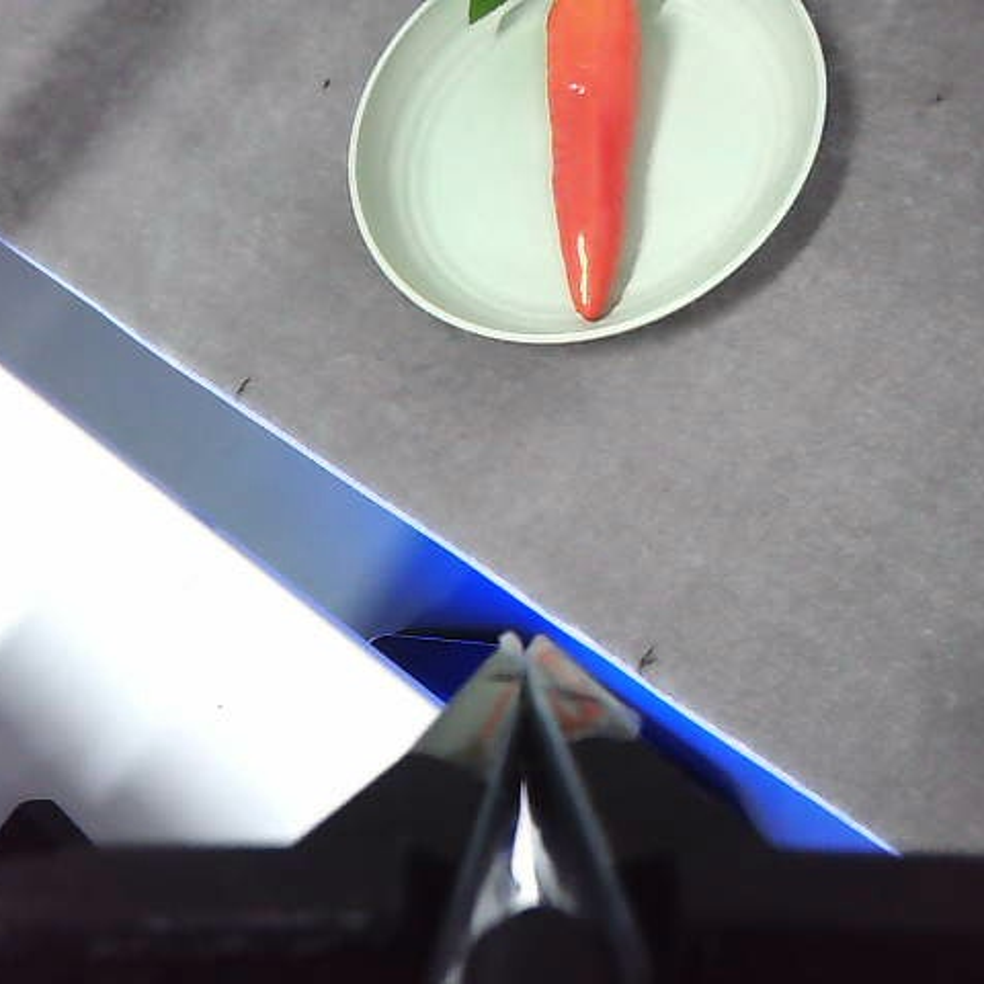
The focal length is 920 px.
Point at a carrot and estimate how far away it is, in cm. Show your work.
Position in the image: (595, 42)
Edges: (554, 159), (628, 159)
Size in pixels = 628 - 554 = 74 px
Real size: about 3.0 cm
Distance = focal length * real size / size in pixels = 920 * 3.0 / 74 = 37.3 cm
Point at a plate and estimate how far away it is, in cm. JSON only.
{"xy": [449, 134], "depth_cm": 42.3}
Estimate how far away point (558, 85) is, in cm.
37.4
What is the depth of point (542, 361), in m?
0.383
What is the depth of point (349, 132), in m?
0.439
